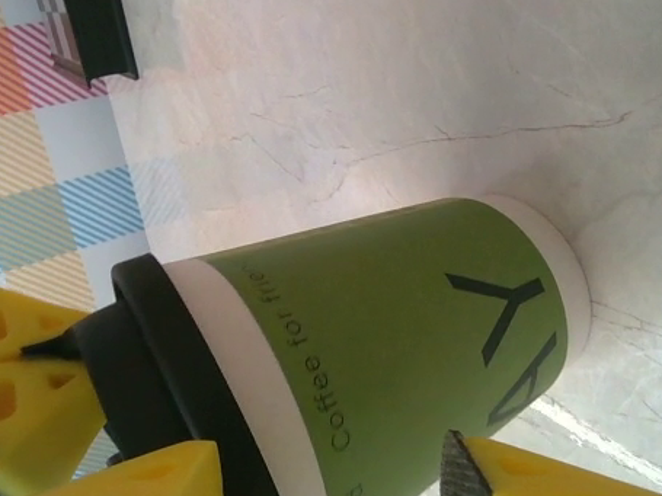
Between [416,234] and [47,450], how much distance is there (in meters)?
0.099

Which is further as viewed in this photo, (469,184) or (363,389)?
(469,184)

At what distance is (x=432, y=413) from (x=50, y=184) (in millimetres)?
657

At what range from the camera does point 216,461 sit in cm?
8.7

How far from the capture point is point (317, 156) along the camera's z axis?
0.870ft

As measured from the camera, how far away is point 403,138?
8.13 inches

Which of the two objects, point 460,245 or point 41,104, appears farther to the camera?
point 41,104

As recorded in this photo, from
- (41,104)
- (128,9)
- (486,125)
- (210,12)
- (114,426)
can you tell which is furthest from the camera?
(41,104)

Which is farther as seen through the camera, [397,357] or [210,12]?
[210,12]

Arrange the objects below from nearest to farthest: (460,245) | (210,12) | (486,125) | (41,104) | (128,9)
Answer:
(460,245) < (486,125) < (210,12) < (128,9) < (41,104)

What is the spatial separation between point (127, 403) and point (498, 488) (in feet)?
0.217

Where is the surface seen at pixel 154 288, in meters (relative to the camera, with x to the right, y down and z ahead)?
(-0.034, 0.008, 0.111)

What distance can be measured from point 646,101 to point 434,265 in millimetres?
60

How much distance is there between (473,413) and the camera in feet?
0.432

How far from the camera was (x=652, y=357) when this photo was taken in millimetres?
147

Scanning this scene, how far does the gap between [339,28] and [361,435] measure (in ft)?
0.533

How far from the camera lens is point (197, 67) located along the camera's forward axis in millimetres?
362

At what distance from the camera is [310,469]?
10.3cm

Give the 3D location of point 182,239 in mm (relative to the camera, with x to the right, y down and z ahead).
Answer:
(-139, -8, 536)

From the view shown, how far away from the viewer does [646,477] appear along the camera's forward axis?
0.528 feet

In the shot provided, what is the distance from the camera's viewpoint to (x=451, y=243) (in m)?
0.146

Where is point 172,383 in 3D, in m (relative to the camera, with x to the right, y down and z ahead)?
(-0.028, 0.024, 0.100)

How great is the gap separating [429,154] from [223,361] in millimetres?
120
